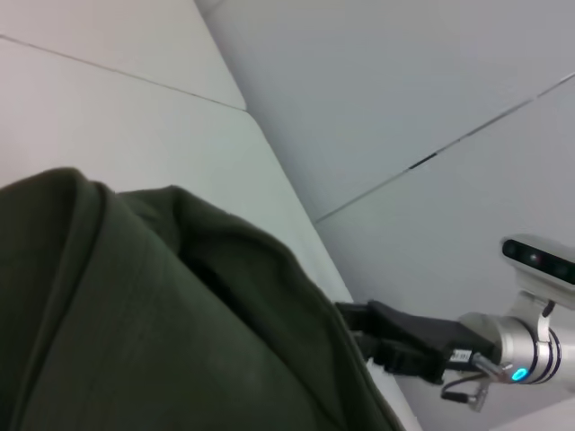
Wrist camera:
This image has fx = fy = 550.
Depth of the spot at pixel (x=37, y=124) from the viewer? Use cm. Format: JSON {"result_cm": 40.3}
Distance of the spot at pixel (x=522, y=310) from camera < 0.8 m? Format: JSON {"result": true}
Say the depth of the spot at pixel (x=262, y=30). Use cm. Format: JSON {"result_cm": 84.5}
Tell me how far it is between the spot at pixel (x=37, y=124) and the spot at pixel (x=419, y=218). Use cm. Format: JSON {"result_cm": 55.1}
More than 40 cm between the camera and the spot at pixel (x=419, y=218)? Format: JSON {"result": true}
